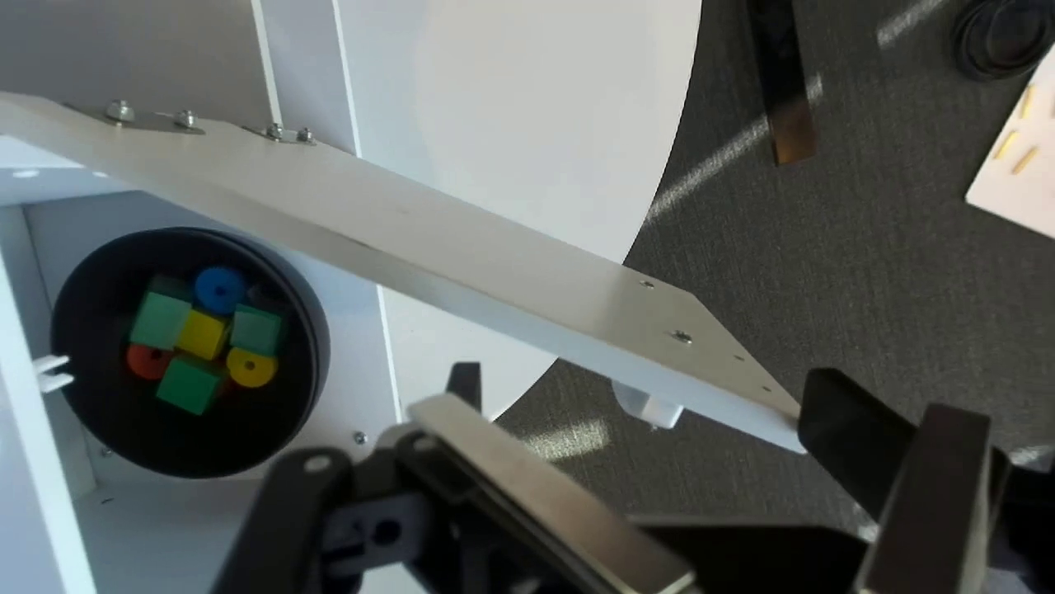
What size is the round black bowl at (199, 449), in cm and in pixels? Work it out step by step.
Real span ~ 17.2 cm
Opposite edges: (190, 227), (190, 478)
Span in pixels = 478 - 227 = 251 px
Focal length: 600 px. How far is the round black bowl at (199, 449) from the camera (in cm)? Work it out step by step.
Distance = focal length * real span / span in pixels = 600 * 17.2 / 251 = 41.1 cm
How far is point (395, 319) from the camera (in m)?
0.514
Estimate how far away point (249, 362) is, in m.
0.449
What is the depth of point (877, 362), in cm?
125.7
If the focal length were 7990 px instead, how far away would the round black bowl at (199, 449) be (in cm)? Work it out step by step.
Distance = focal length * real span / span in pixels = 7990 * 17.2 / 251 = 547.5 cm
